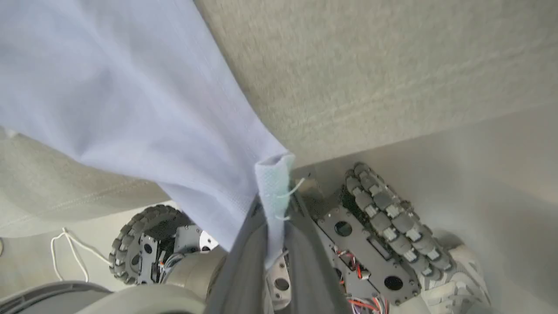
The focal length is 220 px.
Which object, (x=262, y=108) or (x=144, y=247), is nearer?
(x=262, y=108)

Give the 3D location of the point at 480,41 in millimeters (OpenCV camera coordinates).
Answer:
(91, -52, 91)

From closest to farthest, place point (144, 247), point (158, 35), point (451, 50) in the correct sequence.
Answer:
point (451, 50) → point (158, 35) → point (144, 247)

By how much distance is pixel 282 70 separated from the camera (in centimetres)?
11.5

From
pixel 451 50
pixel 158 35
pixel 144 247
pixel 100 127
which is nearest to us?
pixel 451 50

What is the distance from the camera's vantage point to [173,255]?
0.464 meters

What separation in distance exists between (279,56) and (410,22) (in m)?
0.062

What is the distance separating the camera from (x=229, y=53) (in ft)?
0.380

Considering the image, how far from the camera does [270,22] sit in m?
0.105

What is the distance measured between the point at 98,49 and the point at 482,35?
0.659 ft

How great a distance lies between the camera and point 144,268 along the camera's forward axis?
1.563 ft

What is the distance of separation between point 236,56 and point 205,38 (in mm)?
18

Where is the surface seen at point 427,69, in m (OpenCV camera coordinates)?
(0.072, -0.042, 0.101)

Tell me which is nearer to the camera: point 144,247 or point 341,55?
point 341,55

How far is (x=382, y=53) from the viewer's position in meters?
0.101

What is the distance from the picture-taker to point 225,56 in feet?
0.382

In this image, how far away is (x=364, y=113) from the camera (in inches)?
4.62

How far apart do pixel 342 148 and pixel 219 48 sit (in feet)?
0.295

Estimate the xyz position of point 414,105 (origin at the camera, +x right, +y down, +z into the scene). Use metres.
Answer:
(0.071, -0.026, 0.109)

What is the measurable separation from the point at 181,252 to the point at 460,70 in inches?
21.36

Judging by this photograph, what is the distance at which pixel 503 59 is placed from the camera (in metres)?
0.088
